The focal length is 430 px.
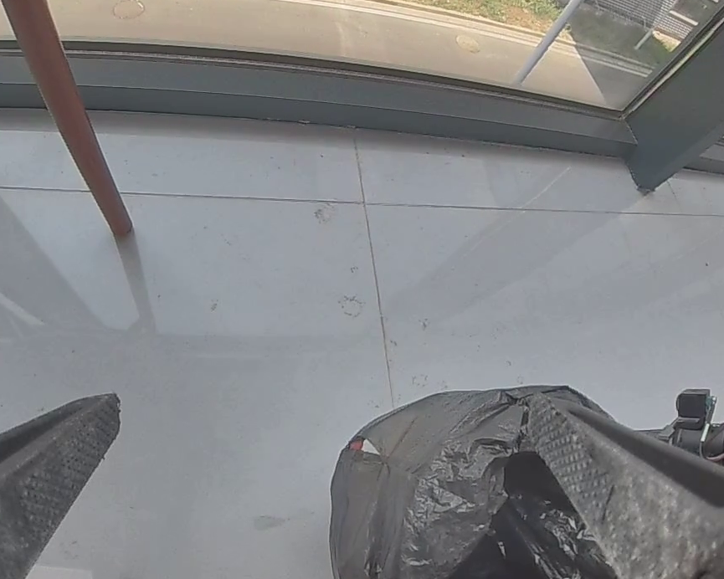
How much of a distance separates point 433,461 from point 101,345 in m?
0.369

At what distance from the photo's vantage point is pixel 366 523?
0.289 meters

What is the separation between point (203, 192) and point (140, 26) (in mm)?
255

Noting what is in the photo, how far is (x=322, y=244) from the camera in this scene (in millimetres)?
568

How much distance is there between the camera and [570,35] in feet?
2.007

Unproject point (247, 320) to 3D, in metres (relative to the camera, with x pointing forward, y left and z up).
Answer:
(0.506, 0.133, -0.039)

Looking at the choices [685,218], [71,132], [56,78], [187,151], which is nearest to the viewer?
[56,78]

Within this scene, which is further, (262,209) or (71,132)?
(262,209)

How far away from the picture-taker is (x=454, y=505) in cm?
26.7

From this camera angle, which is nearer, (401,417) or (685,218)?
(401,417)

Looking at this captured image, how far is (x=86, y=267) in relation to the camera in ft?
1.499

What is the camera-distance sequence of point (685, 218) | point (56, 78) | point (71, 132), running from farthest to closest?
point (685, 218), point (71, 132), point (56, 78)

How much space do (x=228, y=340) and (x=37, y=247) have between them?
0.262 m

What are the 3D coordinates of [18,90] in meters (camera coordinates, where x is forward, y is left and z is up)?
(0.439, 0.468, 0.252)

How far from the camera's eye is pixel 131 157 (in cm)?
51.4

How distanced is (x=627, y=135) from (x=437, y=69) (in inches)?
18.51

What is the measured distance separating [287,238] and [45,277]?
0.304 metres

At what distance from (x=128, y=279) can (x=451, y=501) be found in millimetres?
411

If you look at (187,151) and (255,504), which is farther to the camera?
(187,151)

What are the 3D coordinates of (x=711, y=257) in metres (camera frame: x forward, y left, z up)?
(0.863, -0.797, 0.035)

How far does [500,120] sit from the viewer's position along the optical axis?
68.8 centimetres

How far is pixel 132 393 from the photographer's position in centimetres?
43.8

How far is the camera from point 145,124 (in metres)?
0.534
